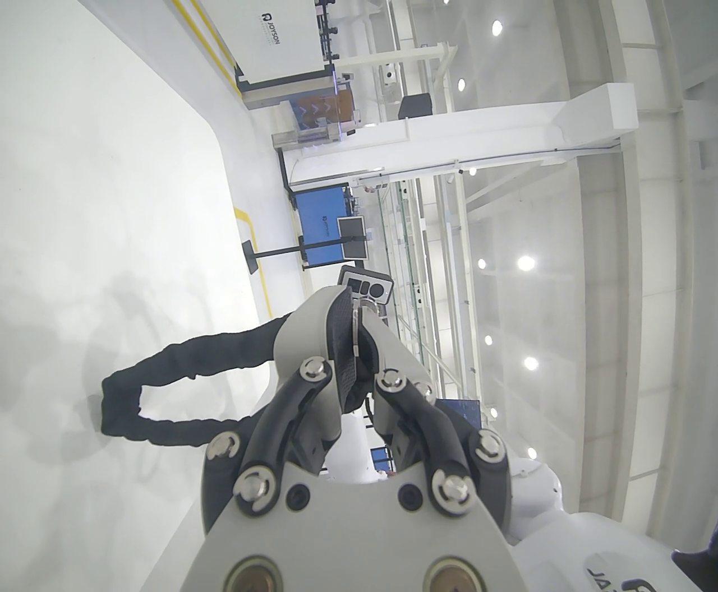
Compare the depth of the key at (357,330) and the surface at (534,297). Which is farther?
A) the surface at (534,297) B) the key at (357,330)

A

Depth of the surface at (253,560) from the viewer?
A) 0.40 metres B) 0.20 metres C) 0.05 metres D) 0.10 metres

C

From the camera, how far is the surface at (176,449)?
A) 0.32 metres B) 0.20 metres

A

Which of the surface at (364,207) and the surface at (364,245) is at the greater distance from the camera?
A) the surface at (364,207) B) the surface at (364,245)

A

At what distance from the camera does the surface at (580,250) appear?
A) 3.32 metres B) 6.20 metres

A

